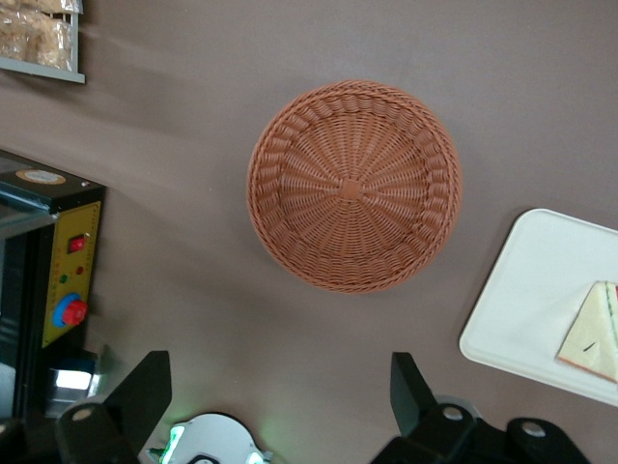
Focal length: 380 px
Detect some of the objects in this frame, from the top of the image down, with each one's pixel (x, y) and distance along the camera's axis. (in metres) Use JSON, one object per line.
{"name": "plastic-wrapped bread", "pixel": [51, 46], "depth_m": 0.517}
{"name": "gray metal rack", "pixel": [18, 66], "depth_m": 0.471}
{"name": "round brown wicker basket", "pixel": [354, 186], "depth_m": 0.551}
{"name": "black and yellow machine", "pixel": [49, 217], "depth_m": 0.505}
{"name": "white rectangular tray", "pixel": [549, 261], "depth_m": 0.563}

